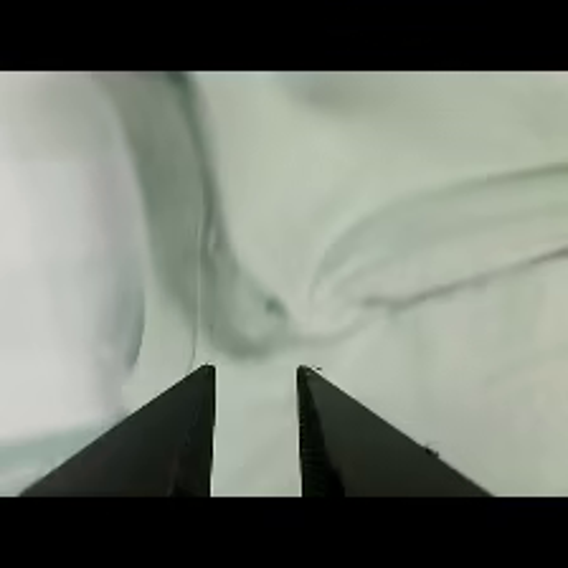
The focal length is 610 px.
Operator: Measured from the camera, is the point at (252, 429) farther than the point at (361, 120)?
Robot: yes
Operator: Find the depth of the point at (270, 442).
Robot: about 29.8 cm
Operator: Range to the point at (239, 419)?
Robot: about 28.6 cm
